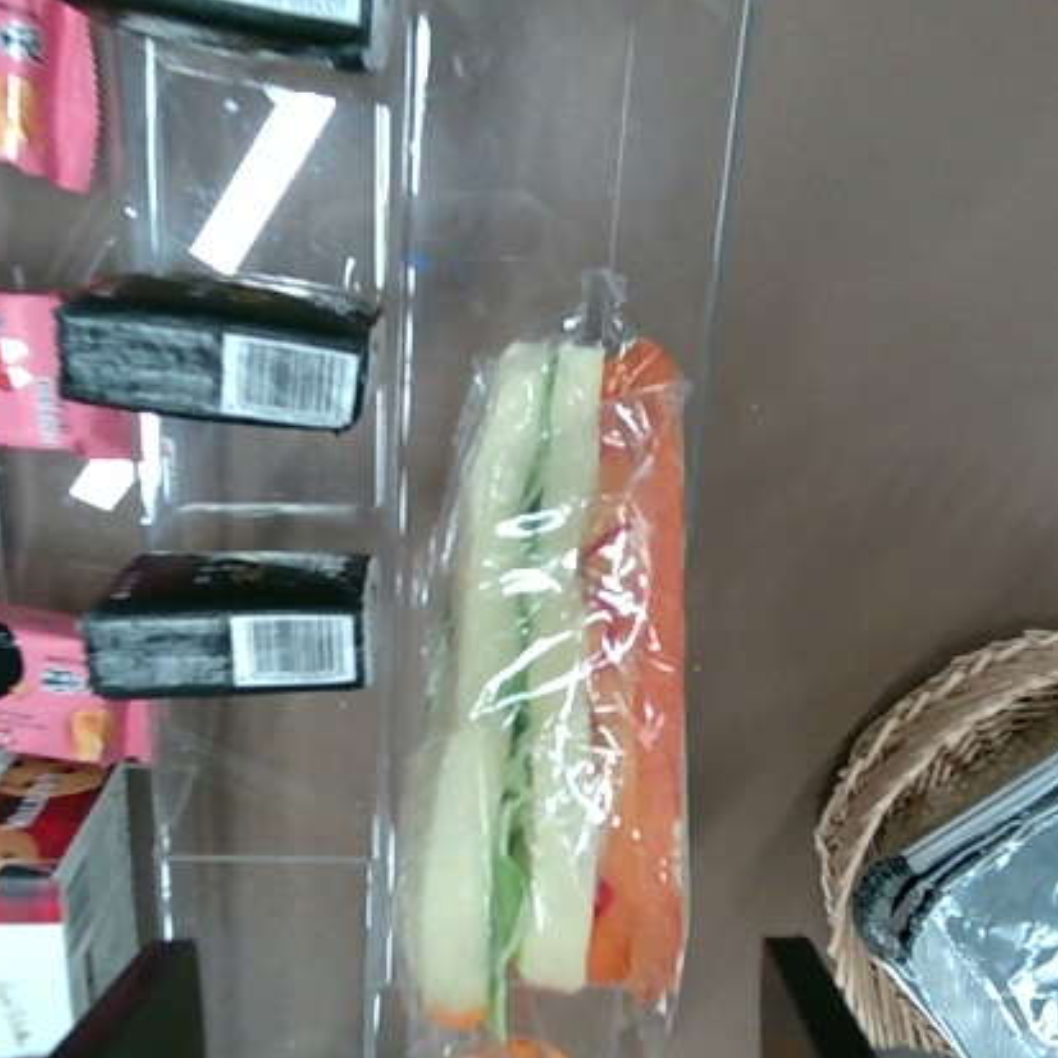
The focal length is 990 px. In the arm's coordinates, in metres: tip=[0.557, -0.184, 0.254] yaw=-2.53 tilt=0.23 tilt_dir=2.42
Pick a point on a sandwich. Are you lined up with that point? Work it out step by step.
Sandwich: pixel (554, 690)
Spot straight below the gripper: (490, 866)
Offset right in the picture ≈ 0.014 m
Offset up in the picture ≈ 0.022 m
Picture right, in the arm's axes = (cos(yaw), sin(yaw)) = (cos(-2.53), sin(-2.53)) = (-0.819, -0.574)
Picture up, in the arm's axes = (-sin(yaw), cos(yaw)) = (0.574, -0.819)
Move = offset right × picture right + offset up × picture up = 0.014 × (-0.819, -0.574) + 0.022 × (0.574, -0.819) = (0.001, -0.026) m
Goal = tip + move = (0.557, -0.184) + (0.001, -0.026) = (0.558, -0.210) m
Distance to move = √(0.001² + (-0.026)²) = 0.026 m
Lined up (within 0.02 m)? 0.026 ≥ 0.02, so no
